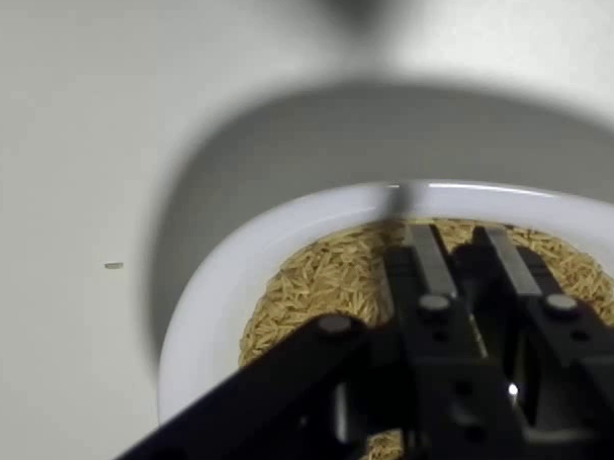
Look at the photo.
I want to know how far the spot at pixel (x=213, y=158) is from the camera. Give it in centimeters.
~24.2 centimeters
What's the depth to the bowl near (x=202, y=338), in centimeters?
~25.0 centimeters
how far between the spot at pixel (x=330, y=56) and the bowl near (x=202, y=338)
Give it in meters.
~0.109 meters
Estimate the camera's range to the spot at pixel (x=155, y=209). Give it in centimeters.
~25.7 centimeters
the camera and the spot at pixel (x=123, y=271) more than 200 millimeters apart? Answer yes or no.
Yes
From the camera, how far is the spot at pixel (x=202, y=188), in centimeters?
~25.1 centimeters
